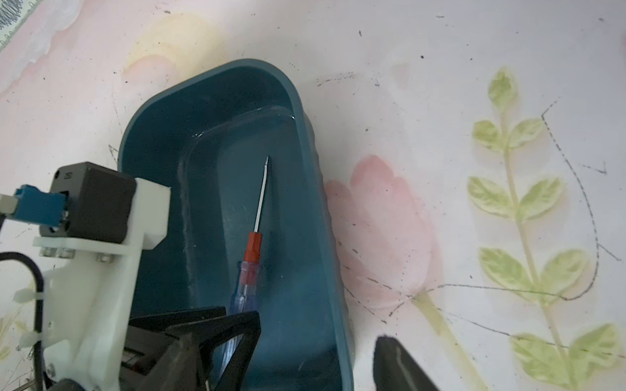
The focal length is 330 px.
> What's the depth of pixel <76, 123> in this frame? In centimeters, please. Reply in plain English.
38.1 cm or so.
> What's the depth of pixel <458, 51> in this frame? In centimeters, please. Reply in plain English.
25.4 cm or so.
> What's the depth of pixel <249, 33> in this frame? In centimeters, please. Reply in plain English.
31.3 cm or so.
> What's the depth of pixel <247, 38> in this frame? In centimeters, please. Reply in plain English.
31.4 cm or so.
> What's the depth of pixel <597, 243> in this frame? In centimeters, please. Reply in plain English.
22.2 cm or so.
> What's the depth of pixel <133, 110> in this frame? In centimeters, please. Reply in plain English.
35.2 cm or so.
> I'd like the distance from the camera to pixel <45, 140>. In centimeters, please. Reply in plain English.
Its depth is about 39.6 cm.
